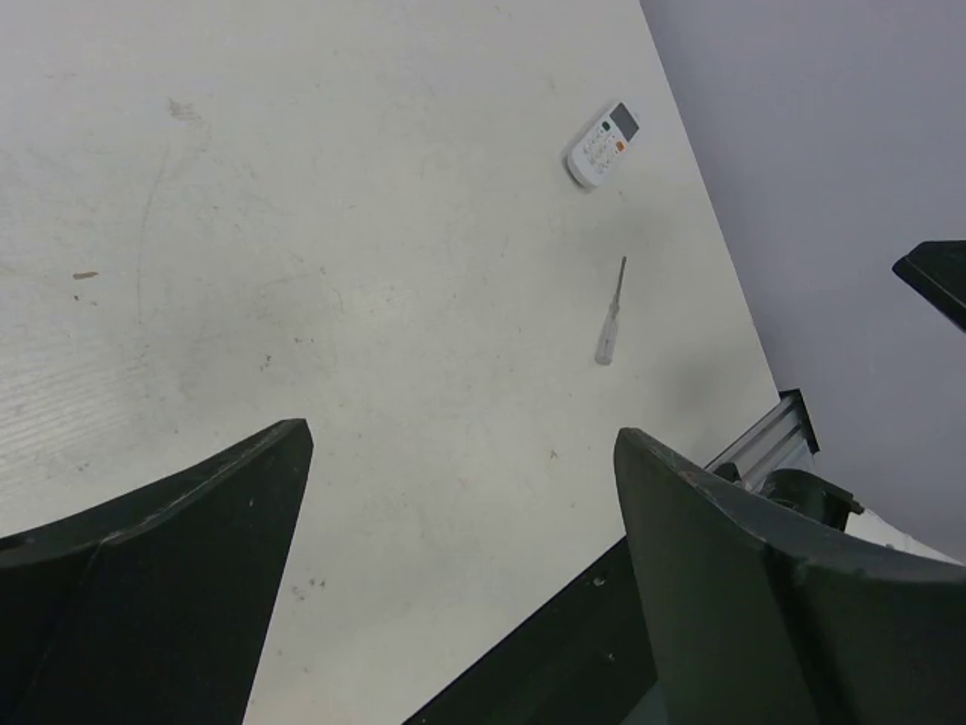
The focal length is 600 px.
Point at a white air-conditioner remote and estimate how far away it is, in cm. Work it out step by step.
Pixel: (595, 154)
Edge pixels: (588, 131), (616, 157)
Span in pixels = sqrt((616 - 588)**2 + (157 - 131)**2) = 38 px
Real span ~ 4.1 cm
Depth = focal length * real span / span in pixels = 600 * 4.1 / 38 = 64.7 cm
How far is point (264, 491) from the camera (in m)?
0.121
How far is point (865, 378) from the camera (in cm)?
74.4
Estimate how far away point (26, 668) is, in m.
0.062
